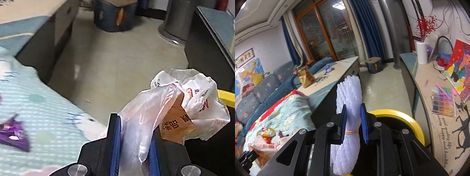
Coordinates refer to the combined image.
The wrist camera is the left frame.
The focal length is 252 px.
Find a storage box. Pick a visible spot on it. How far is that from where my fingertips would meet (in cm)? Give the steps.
Where the fingertips would meet: pixel (133, 126), depth ≈ 13.1 cm
Storage box: pixel (114, 10), depth ≈ 179.6 cm
Ahead = object depth − fingertip depth = 179.6 − 13.1 = 166.5 cm
Right of the fingertips ≈ -13.8 cm
Down from the fingertips ≈ -39.5 cm
Straight-line distance = √(ahead² + right² + down²) = √(166.5² + (-13.8)² + (-39.5)²) = 171.7 cm
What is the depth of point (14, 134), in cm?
22.6
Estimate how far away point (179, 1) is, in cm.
182.8
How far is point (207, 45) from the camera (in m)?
1.101
